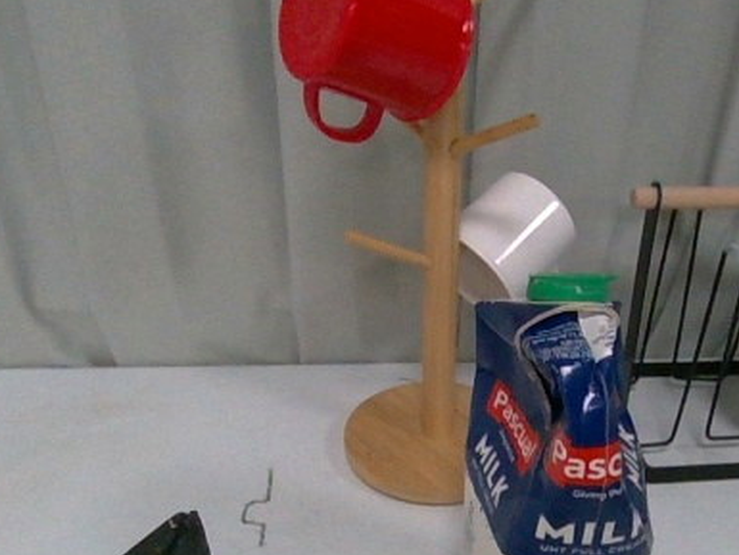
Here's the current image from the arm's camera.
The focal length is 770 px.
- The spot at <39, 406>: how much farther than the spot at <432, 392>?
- 8.9 centimeters.
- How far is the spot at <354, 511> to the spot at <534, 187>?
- 22.8 centimeters.
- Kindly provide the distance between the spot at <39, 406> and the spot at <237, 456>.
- 16.6 centimeters.
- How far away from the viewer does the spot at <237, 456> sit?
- 51.3 centimeters.
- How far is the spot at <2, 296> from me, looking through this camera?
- 57.6 centimeters.
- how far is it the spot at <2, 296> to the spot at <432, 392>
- 32.3 centimeters.
